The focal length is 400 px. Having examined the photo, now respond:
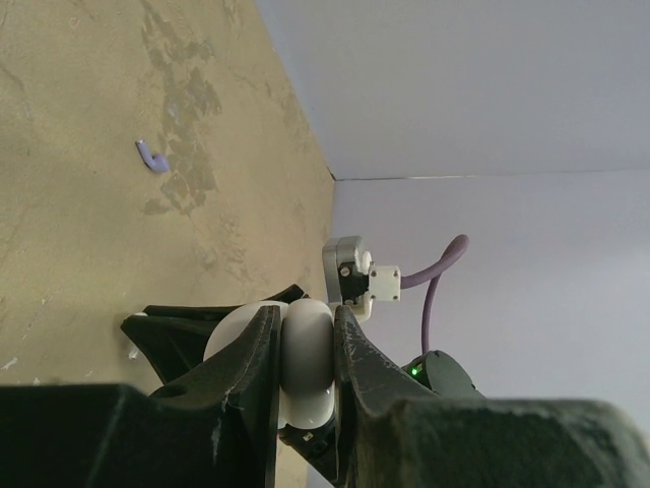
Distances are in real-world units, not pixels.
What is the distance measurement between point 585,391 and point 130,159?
0.83 m

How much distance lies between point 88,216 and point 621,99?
0.80 meters

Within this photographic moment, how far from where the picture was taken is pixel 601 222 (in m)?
0.82

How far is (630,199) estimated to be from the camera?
82.3 centimetres

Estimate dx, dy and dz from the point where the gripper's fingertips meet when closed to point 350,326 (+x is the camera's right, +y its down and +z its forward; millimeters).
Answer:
(14, -2, -34)

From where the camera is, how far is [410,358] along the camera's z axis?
808mm

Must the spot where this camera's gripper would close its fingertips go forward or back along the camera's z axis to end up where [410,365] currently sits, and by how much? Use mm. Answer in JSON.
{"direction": "forward", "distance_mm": 104}

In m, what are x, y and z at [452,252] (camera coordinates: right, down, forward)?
(0.079, 0.003, 0.255)

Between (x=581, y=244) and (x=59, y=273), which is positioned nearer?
(x=59, y=273)

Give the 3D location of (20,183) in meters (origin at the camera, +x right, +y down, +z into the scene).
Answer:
(-0.173, -0.036, 0.218)

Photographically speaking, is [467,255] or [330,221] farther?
[330,221]

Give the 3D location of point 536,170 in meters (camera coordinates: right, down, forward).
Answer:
(0.462, -0.172, 0.877)

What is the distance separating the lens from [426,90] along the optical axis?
68.0 centimetres

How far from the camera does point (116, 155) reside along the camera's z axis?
28.5cm

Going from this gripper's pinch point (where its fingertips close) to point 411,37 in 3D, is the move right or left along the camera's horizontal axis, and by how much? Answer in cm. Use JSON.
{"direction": "right", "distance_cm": 12.8}

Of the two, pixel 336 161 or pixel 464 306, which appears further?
pixel 336 161

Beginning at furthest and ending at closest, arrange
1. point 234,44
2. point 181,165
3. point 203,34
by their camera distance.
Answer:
1. point 234,44
2. point 203,34
3. point 181,165

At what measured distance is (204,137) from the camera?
1.315 ft

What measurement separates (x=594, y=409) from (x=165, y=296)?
34.9 cm

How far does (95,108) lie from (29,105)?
4.8cm

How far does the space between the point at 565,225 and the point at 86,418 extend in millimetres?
960

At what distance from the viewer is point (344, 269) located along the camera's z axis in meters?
0.24

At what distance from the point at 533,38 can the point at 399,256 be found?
479mm

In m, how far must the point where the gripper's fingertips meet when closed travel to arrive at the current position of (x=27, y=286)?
0.18

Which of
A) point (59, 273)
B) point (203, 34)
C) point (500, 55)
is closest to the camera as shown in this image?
point (59, 273)

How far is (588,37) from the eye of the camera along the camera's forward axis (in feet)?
1.82

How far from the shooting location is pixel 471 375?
0.78 metres
